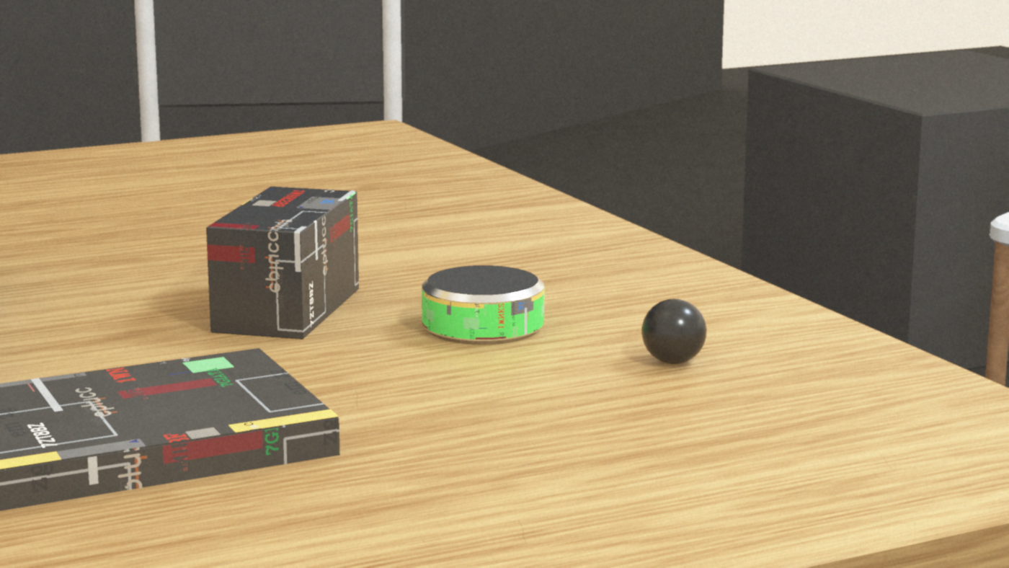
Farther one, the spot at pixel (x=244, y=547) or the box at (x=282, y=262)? The box at (x=282, y=262)
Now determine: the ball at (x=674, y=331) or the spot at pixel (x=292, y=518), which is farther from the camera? The ball at (x=674, y=331)
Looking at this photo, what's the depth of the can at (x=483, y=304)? 1.27 m
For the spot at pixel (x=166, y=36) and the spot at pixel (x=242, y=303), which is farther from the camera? The spot at pixel (x=166, y=36)
